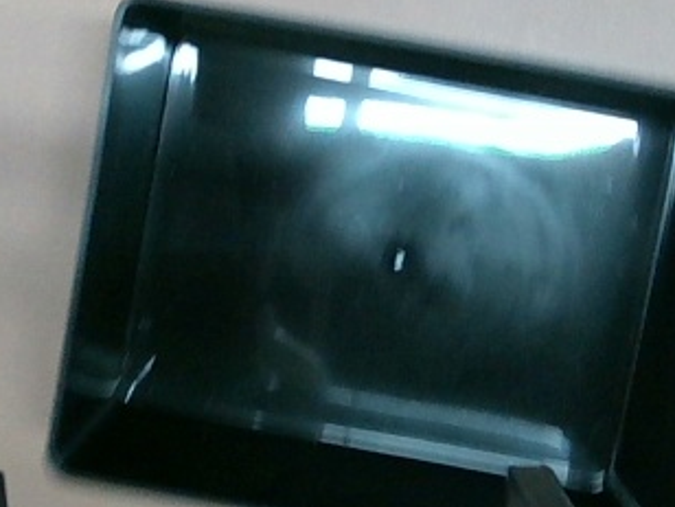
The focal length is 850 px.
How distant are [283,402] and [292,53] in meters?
0.21

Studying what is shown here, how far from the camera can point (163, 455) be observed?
47.3cm

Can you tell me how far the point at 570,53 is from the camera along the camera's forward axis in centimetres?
49.1

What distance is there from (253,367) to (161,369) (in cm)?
5.6

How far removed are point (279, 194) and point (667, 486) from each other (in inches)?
10.44

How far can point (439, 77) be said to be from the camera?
0.49m

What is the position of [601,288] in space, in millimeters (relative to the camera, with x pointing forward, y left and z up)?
(513, -157, -20)

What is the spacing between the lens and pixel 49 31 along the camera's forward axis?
0.49m

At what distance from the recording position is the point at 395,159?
0.50 meters

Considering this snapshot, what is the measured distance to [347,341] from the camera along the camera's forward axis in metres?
0.52

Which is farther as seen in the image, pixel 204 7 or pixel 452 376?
pixel 452 376

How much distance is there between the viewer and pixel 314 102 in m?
0.49

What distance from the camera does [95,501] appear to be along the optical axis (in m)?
0.53

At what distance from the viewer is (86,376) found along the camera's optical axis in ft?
1.54

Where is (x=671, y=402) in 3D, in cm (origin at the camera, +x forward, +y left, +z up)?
(47.3, -18.1, -8.0)

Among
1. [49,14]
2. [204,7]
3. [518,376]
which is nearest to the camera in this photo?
[204,7]

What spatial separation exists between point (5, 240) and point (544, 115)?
33.1 centimetres

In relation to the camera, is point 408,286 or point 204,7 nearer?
point 204,7

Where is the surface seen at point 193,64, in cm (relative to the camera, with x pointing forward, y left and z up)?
(49.2, 8.5, 11.2)

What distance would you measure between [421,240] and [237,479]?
0.17 meters

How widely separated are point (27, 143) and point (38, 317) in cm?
10.5

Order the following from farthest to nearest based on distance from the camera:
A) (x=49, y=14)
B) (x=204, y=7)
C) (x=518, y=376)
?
1. (x=518, y=376)
2. (x=49, y=14)
3. (x=204, y=7)
